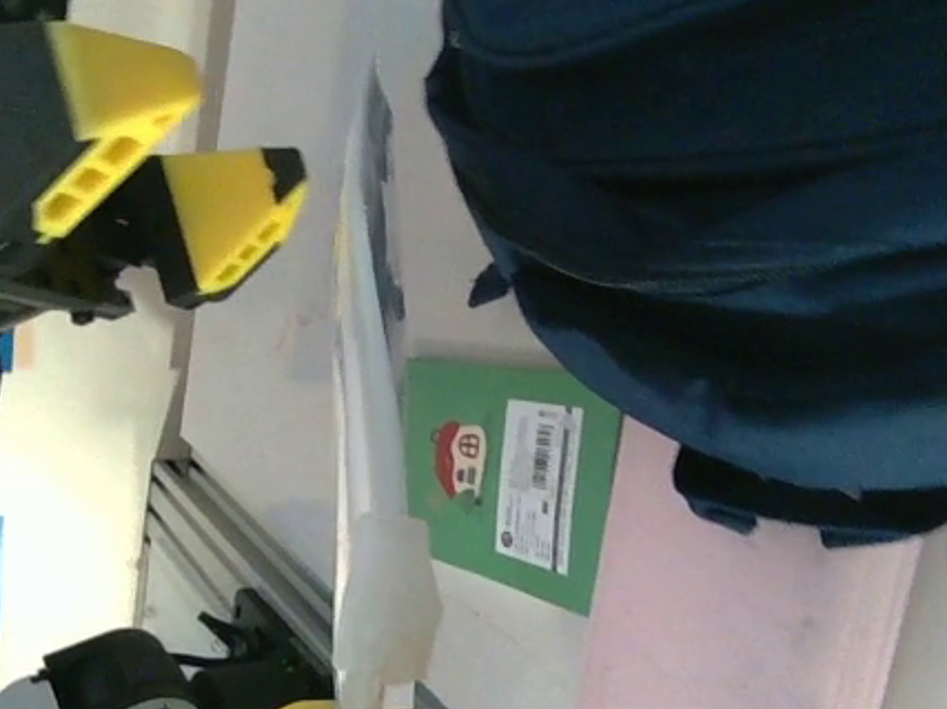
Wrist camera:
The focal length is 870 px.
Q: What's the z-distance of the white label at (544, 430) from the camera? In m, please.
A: 0.340 m
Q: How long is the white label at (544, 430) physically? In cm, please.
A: 6.3 cm
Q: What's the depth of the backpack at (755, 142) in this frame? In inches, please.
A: 8.0 in
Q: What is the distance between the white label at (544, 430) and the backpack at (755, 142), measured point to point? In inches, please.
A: 6.1 in
